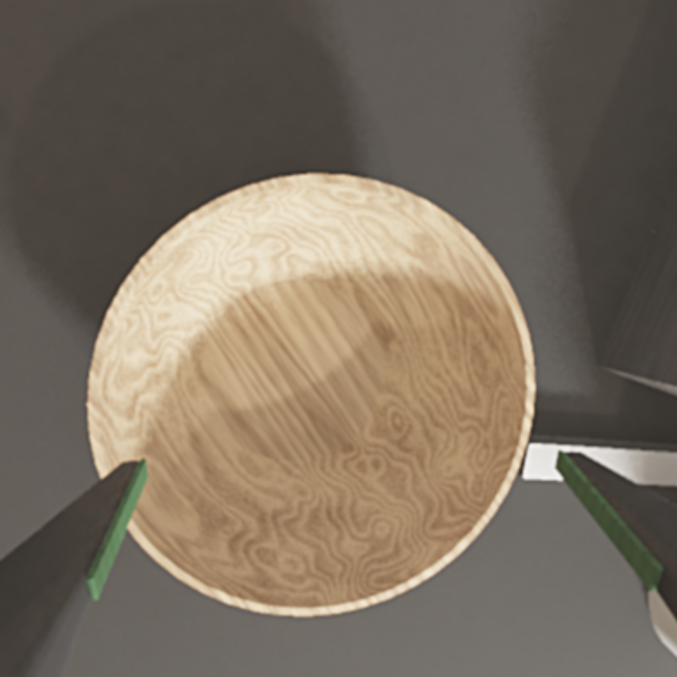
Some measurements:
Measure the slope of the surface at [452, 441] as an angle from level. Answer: 64°
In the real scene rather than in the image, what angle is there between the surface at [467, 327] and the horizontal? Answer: 67°
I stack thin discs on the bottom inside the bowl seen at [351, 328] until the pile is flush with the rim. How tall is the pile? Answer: 48 mm
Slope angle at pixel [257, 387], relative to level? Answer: 0°
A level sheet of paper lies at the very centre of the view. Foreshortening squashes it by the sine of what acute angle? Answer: 75°
